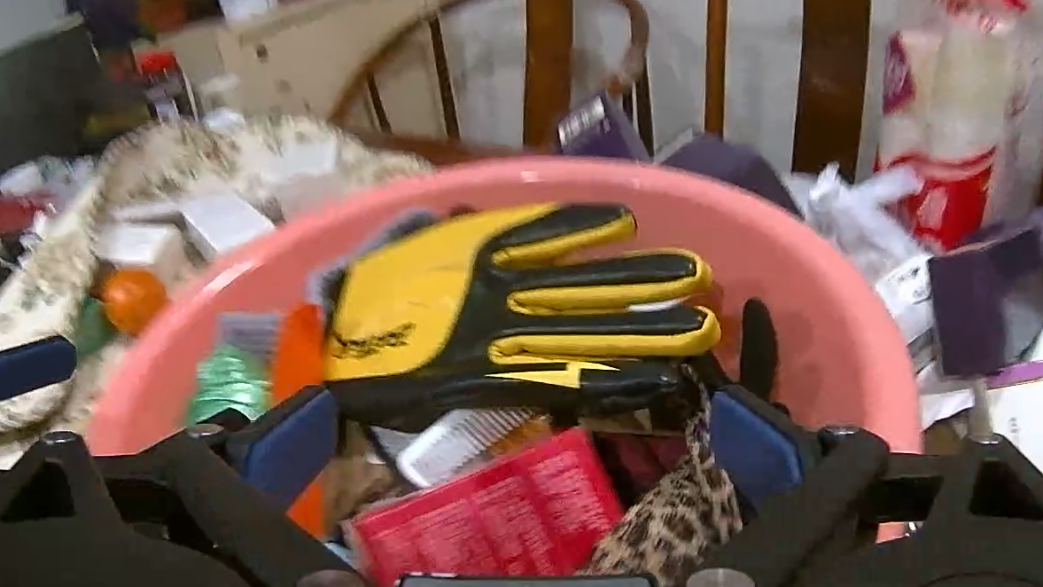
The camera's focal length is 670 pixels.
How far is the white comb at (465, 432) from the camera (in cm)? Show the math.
Real span ≈ 4.6 cm
Endpoints: (403, 475), (502, 408)
Span in the image = sqrt((502 - 403)^2 + (475 - 408)^2) = 120 px
Depth = focal length * real span / span in the image = 670 * 4.6 / 120 = 25.7 cm
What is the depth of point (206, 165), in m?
0.71
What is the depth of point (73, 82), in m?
1.11
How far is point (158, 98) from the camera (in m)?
0.83
